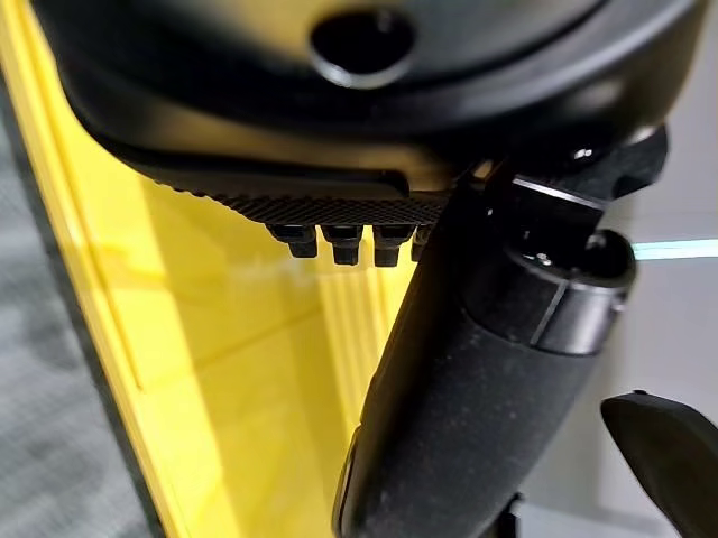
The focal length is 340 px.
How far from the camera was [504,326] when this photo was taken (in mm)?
62

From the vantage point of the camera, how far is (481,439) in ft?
0.247

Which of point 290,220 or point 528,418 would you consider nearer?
point 528,418

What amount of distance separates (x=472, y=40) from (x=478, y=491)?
0.091 m

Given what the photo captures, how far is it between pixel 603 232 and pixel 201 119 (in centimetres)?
7.3

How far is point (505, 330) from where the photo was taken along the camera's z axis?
62 millimetres

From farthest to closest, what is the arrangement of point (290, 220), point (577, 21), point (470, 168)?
point (290, 220) → point (470, 168) → point (577, 21)

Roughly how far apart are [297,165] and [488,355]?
1.99 inches

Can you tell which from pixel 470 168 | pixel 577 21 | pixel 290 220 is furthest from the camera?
pixel 290 220

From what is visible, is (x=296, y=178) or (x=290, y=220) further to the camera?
(x=290, y=220)

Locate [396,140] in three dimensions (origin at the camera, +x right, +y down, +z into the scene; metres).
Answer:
(0.003, -0.023, 0.056)

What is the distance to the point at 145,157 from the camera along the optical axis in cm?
6.1

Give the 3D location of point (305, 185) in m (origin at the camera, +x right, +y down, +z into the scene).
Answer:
(-0.014, -0.020, 0.071)

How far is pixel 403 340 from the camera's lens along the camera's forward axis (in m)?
0.077

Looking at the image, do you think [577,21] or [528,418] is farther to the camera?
[528,418]

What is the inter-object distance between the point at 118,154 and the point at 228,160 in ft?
0.064

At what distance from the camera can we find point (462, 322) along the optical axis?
6.4cm

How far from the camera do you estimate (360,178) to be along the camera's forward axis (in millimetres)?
66

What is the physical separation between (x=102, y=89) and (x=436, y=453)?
91 millimetres

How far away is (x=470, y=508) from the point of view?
0.085 meters

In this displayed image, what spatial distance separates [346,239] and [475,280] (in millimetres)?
82

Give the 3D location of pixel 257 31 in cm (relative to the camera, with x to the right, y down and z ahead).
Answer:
(-1.5, -3.2, 4.3)

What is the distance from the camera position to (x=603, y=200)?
0.190 ft
